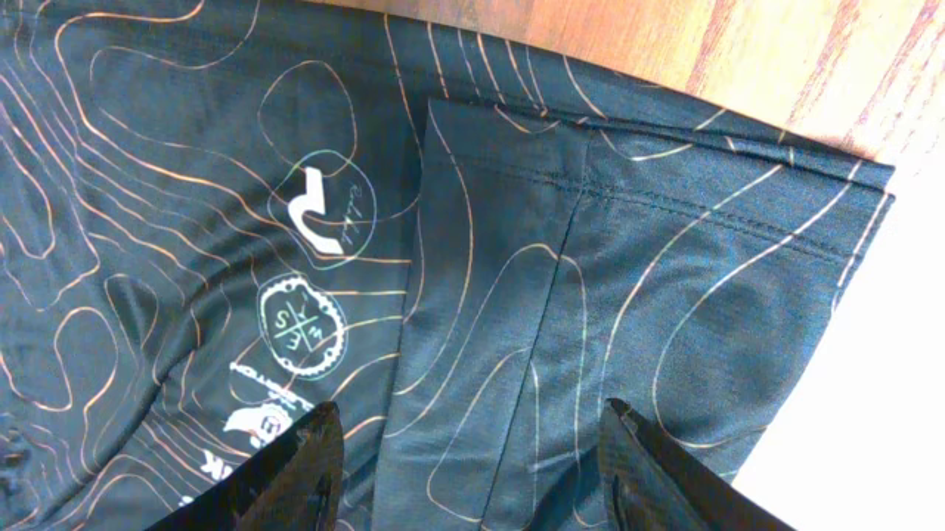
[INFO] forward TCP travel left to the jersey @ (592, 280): 0.063 m
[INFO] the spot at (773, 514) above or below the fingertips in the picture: Below
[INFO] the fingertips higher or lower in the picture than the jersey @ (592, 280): Lower
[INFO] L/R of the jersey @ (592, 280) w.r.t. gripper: Right
